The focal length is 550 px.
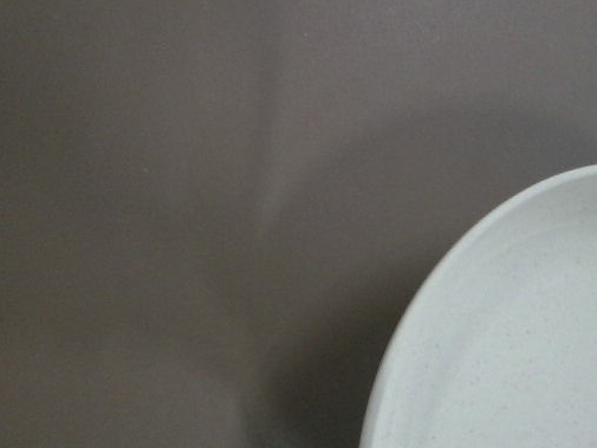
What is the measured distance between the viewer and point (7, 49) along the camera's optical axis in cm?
18.5

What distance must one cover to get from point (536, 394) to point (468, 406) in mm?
27

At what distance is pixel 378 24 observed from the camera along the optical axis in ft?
0.689

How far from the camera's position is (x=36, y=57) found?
0.187 m

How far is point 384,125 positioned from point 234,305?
8.9 centimetres

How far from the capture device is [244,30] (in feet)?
0.656

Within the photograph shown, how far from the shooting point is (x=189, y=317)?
199 mm

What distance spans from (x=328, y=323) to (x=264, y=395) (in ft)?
0.115

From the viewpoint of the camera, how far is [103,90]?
191mm

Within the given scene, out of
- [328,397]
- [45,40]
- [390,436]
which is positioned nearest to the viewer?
[390,436]

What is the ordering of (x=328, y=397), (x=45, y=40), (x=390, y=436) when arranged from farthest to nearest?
(x=328, y=397), (x=45, y=40), (x=390, y=436)

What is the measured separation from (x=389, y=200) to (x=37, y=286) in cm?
12.9

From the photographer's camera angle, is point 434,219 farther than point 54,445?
Yes

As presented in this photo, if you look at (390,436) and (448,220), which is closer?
(390,436)

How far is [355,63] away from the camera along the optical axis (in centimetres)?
20.9

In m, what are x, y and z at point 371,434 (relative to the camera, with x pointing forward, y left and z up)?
(0.157, -0.021, -0.060)

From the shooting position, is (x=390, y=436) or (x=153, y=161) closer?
(x=390, y=436)

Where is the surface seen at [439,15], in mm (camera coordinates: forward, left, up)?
(215, -56, 83)

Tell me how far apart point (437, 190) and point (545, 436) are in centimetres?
9.6

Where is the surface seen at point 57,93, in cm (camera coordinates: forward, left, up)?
(18.8, 8.1, 4.4)

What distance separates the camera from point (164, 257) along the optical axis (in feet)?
0.645

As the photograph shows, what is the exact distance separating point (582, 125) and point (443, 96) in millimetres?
65

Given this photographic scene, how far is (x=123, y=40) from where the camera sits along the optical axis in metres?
0.192
